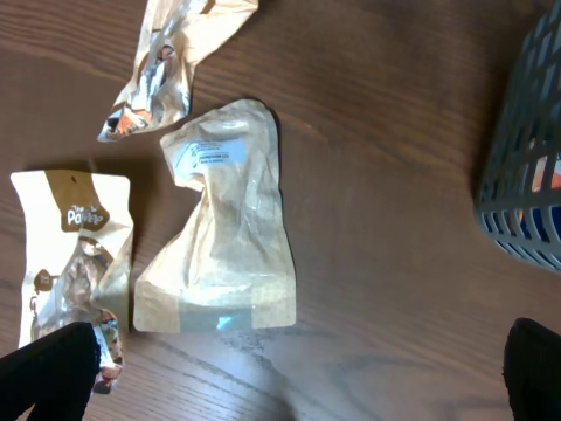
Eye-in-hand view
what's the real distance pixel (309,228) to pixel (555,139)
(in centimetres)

21.7 centimetres.

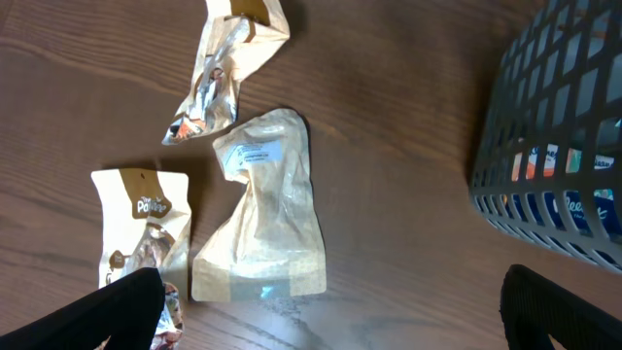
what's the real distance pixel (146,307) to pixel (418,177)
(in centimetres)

34.9 centimetres.

